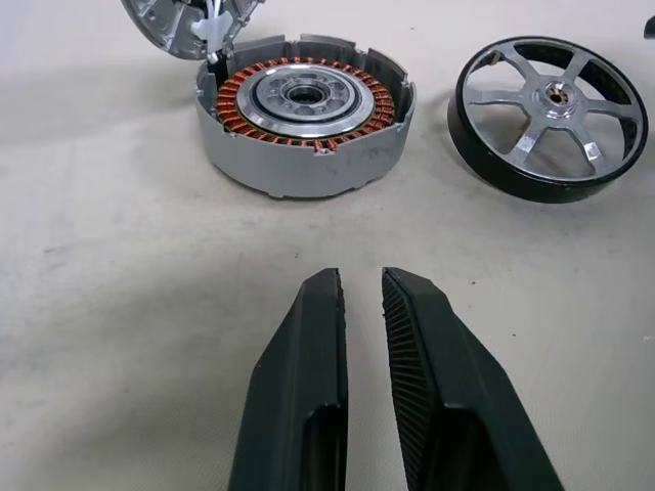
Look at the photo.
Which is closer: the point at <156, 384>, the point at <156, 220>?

the point at <156, 384>

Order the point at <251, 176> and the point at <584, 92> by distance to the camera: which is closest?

the point at <251, 176>

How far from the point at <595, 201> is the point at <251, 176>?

about 14 centimeters

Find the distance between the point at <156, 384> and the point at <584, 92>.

about 23 centimeters

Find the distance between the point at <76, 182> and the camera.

about 15 centimeters

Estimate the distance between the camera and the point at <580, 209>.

about 16 centimeters

